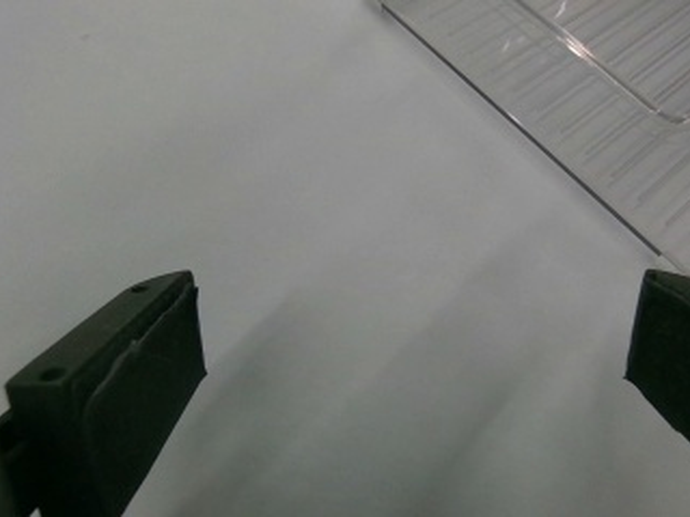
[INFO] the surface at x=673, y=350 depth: 8 centimeters
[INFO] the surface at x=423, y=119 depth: 16 centimeters
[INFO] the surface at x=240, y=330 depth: 13 centimeters
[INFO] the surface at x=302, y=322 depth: 13 centimeters
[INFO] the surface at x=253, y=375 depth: 12 centimeters
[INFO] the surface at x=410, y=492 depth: 12 centimeters
